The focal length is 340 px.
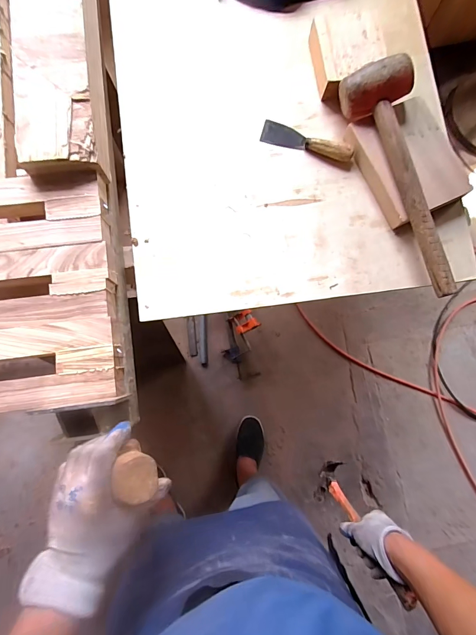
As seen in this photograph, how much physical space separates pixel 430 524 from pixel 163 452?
103.3 cm

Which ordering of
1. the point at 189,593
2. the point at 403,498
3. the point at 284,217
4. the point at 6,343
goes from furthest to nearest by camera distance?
the point at 403,498 > the point at 284,217 > the point at 6,343 > the point at 189,593

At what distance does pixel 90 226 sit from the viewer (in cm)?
51.2

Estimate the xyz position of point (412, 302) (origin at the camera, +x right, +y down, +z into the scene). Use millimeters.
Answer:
(711, -61, 1384)

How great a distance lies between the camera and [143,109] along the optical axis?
0.63 metres

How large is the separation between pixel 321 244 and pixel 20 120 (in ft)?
1.64

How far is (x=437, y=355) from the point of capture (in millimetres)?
1368

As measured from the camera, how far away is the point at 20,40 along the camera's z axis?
502 mm

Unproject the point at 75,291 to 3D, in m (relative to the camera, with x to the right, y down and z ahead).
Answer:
(-0.237, -0.038, 0.496)

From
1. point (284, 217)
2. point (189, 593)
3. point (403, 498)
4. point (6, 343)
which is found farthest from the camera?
point (403, 498)

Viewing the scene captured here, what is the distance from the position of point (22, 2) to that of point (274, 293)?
58.7cm

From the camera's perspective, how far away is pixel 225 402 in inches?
51.91

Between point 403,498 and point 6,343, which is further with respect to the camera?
point 403,498

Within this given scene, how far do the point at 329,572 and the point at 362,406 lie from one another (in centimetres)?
90.8

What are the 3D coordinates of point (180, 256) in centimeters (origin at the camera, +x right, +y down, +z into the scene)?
(-10.1, -10.7, 59.6)

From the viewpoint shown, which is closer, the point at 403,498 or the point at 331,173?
the point at 331,173

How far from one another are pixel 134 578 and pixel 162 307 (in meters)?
0.42

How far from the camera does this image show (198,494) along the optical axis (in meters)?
1.25

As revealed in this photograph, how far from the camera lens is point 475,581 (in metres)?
1.23

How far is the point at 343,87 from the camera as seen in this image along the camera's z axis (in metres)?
0.58

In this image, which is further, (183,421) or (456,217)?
(183,421)

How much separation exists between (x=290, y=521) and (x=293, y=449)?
0.69 meters

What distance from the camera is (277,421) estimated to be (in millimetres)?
1329
